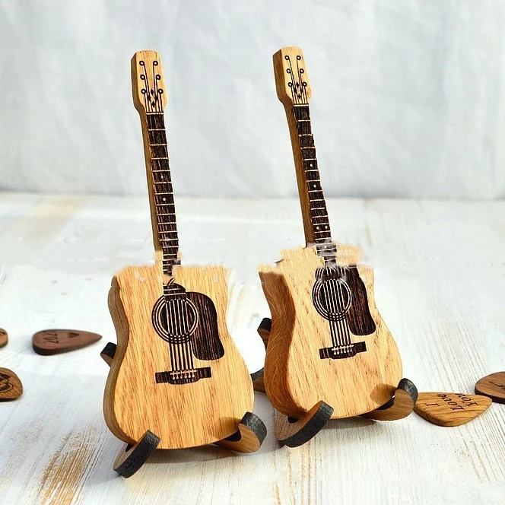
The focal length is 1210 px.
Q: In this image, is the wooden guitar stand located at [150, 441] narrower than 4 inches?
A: Yes.
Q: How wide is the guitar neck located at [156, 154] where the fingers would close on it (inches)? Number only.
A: 0.3
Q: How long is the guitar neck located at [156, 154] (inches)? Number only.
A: 3.4
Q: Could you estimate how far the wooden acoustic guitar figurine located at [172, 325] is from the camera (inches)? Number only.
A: 18.0
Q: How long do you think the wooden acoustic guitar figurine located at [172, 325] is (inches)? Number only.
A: 5.9
